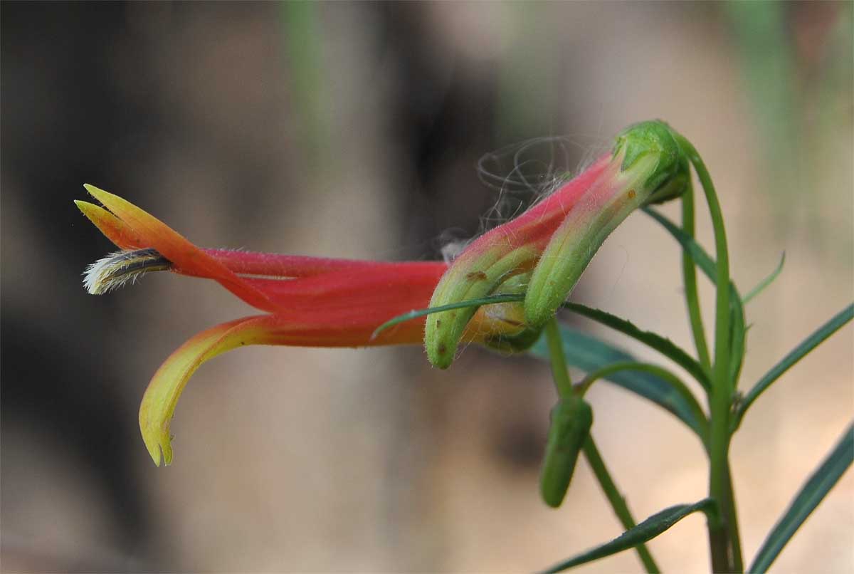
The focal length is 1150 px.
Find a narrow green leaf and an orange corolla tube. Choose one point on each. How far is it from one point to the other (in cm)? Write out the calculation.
Narrow green leaf: at (712, 276), depth ≈ 9.9 cm
Orange corolla tube: at (270, 290), depth ≈ 8.7 cm
Gap in the image plane ≈ 3.6 cm
Depth gap = 9.9 - 8.7 = 1.2 cm
Total distance = √(gap in the image plane² + depth gap²) = √(3.6² + 1.2²) = 3.8 cm
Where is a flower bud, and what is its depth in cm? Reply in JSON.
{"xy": [606, 212], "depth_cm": 8.3}
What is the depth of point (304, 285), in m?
0.09
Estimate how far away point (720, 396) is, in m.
0.09
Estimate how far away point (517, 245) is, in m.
0.08
